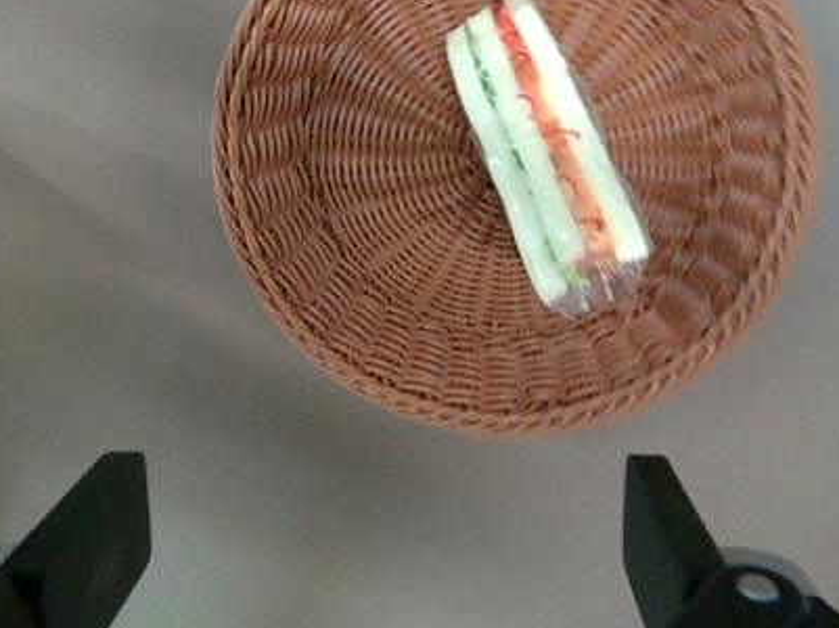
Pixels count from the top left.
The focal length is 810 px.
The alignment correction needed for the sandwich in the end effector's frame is 5.4 cm to the right and 4.0 cm up.
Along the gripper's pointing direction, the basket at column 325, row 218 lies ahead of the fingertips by 29.7 cm.
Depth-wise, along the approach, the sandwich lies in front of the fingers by 19.5 cm.
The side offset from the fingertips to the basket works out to 5.8 cm to the left.
